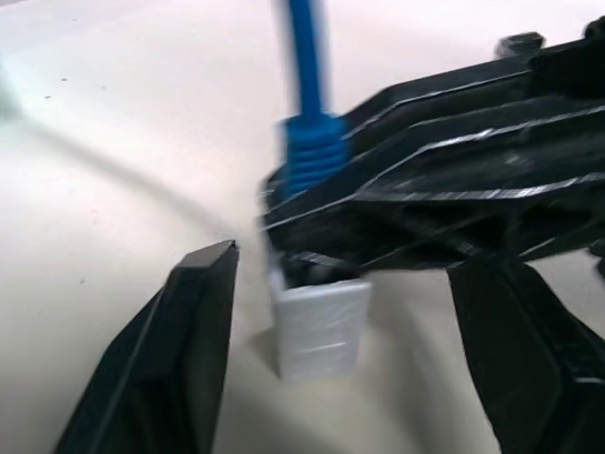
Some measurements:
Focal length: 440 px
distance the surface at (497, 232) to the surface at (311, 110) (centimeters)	3.8
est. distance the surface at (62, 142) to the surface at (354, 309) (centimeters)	14.4
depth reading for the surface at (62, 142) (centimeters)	17.3
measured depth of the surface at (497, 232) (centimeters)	7.4
